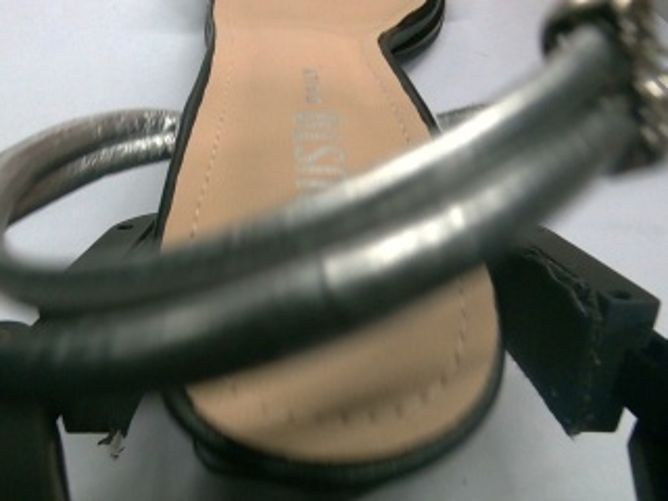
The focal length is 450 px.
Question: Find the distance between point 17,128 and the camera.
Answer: Roughly 13.5 centimetres.

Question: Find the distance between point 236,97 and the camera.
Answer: Roughly 9.2 centimetres.

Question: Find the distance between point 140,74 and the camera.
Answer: Roughly 15.1 centimetres.

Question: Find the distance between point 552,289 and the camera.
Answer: Roughly 7.8 centimetres.

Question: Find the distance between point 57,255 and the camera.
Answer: Roughly 11.3 centimetres.

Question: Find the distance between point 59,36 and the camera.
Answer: Roughly 15.6 centimetres.

